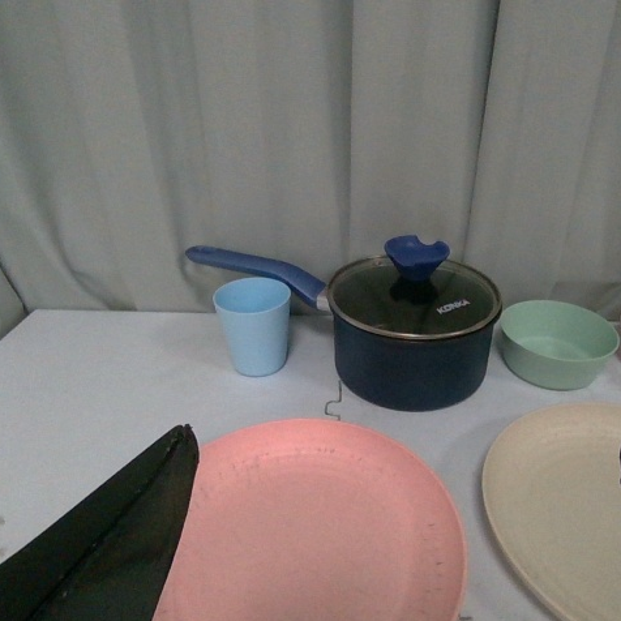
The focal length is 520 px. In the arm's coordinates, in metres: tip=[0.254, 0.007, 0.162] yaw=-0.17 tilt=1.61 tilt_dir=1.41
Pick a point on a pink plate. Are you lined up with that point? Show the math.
Pink plate: pixel (313, 529)
Where the gripper would land if lowered straight down: below the image
Gap right in the image: about -0.031 m
Gap up in the image: about 0.185 m
Image right, in the arm's axes = (cos(yaw), sin(yaw)) = (cos(-0.17), sin(-0.17)) = (0.986, -0.169)
Image up, in the arm's axes = (-sin(yaw), cos(yaw)) = (0.169, 0.986)
Move = gap right * image right + gap up * image up = -0.031 * (0.986, -0.169) + 0.185 * (0.169, 0.986) = (0.001, 0.188) m
New position = tip + move = (0.254, 0.007) + (0.001, 0.188) = (0.255, 0.195) m
Length of the move = sqrt(0.001^2 + 0.188^2) = 0.188 m
Lined up (within 0.02 m)? 0.188 >= 0.02, so no
